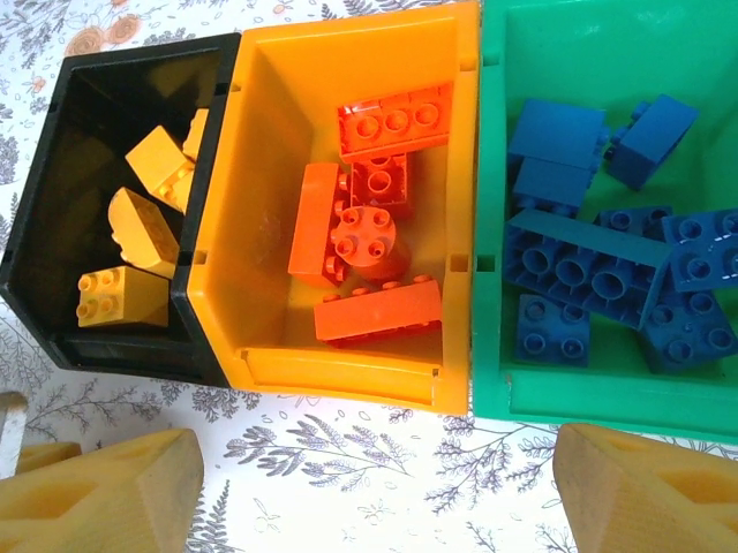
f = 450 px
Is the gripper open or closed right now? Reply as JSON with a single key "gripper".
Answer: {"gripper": "open"}
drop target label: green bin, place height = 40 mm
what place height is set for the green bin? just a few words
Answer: 40 mm
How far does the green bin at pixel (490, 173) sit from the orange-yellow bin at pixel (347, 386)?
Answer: Approx. 11.4cm.
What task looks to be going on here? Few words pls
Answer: sorting toy bricks by color into bins
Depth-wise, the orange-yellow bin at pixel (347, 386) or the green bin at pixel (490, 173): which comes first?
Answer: The green bin.
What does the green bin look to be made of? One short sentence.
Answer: The green bin looks like it's made of plastic.
